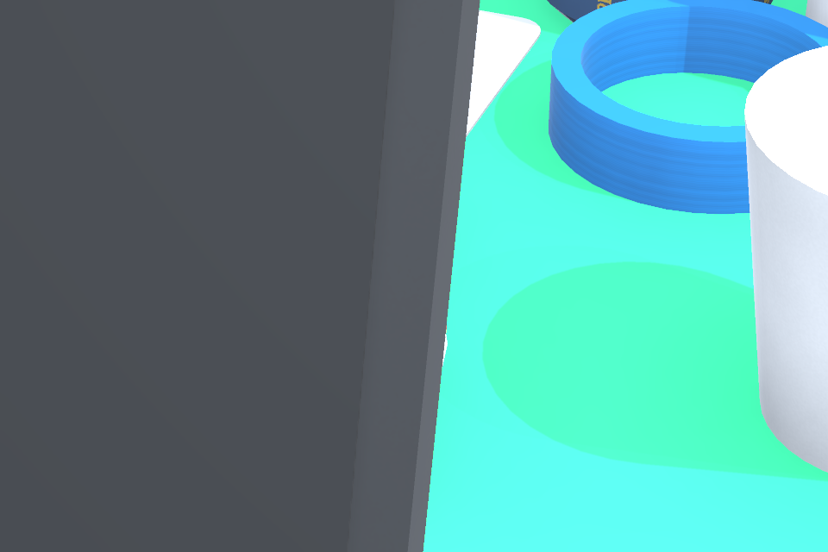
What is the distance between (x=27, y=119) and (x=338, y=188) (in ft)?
0.16

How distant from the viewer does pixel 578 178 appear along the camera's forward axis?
0.53 m

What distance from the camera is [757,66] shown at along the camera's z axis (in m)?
0.57

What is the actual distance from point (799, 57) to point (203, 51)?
21.5 cm

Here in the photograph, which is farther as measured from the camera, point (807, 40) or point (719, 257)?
point (807, 40)

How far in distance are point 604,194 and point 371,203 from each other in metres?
0.29

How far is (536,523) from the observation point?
405 mm

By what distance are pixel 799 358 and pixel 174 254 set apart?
19.7 cm

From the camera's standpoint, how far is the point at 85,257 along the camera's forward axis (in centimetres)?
25.5

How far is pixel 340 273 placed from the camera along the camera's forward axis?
0.24m

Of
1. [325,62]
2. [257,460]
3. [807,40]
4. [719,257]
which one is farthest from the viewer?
[807,40]

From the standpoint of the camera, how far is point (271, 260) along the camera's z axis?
24.5 cm

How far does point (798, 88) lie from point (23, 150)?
222 millimetres

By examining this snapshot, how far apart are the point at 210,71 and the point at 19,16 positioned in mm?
29

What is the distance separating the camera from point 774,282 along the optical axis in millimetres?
399

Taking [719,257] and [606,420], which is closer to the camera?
[606,420]

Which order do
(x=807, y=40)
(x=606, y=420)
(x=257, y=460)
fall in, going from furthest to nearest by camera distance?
(x=807, y=40), (x=606, y=420), (x=257, y=460)

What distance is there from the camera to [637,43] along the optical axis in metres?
0.57

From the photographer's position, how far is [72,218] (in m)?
0.25

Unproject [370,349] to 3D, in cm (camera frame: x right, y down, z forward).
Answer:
(-0.6, 1.0, 24.5)

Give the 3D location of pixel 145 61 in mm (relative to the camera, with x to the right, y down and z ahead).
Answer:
(-37, -29, 243)

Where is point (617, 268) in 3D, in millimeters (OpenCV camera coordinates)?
(56, -2, 489)
